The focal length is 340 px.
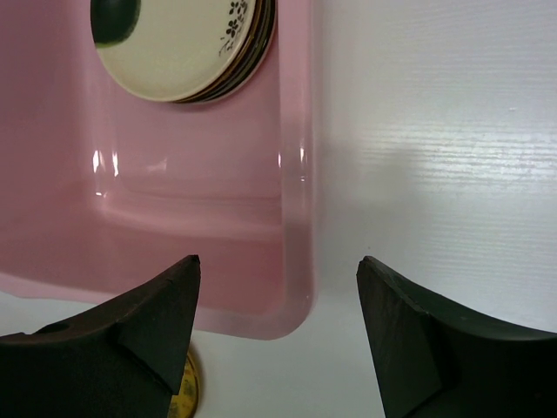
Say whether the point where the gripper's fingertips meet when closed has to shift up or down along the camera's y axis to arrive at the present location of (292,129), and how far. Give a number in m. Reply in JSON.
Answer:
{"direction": "up", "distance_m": 0.062}

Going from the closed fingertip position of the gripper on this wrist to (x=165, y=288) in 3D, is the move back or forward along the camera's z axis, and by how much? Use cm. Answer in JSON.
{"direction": "back", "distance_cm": 4.4}

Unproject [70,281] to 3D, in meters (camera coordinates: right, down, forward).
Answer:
(-0.149, 0.048, 0.236)

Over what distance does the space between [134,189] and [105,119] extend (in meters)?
0.082

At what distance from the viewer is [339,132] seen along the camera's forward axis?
29.5cm

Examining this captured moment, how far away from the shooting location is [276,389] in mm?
351

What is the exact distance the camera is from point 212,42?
0.860 feet

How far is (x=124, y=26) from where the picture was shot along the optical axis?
11.10 inches

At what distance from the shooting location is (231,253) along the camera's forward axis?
0.303m

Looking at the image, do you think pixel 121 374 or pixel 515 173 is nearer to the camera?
pixel 121 374

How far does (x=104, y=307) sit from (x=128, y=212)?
12.18 inches

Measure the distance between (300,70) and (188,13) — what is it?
0.162 meters

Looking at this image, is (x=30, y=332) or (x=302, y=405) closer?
(x=302, y=405)

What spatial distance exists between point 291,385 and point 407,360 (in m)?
0.287

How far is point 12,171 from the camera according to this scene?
31.1cm

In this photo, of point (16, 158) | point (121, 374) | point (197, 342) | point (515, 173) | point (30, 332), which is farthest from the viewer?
point (30, 332)

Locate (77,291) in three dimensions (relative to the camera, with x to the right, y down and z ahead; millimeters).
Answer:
(-138, 52, 225)

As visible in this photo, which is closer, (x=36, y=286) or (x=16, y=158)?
(x=36, y=286)

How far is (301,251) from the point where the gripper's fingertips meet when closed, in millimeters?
26

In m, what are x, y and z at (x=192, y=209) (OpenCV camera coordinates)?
(-0.094, -0.004, 0.350)

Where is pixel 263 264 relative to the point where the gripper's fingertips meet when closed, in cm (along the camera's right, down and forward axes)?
(-1.4, 1.8, 11.9)

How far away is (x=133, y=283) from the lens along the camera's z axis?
0.234 meters

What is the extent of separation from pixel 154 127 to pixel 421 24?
263 mm

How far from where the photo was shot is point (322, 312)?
323mm

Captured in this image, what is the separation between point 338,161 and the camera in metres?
0.299

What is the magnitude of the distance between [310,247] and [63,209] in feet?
0.983

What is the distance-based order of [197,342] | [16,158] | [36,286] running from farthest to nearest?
[197,342] → [16,158] → [36,286]
